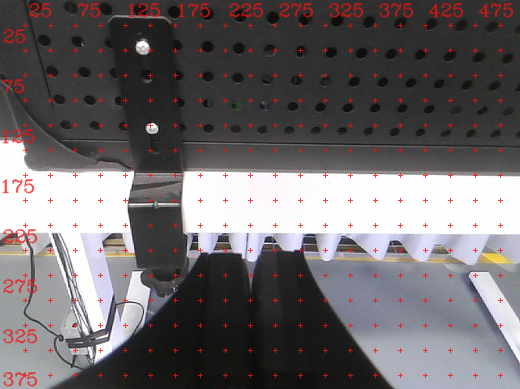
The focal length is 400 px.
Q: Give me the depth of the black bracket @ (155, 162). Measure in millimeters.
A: ~248 millimetres.
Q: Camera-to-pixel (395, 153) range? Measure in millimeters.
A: ~260 millimetres.
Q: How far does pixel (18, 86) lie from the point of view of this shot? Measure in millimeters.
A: ~220 millimetres.
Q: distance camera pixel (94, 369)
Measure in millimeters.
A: ~65 millimetres.
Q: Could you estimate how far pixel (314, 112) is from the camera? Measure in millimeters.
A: ~239 millimetres.
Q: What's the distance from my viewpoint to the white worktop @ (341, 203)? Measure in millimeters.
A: ~255 millimetres.
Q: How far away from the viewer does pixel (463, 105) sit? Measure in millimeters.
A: ~241 millimetres.
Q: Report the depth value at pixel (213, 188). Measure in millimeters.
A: ~252 millimetres.
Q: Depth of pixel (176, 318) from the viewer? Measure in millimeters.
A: ~79 millimetres.
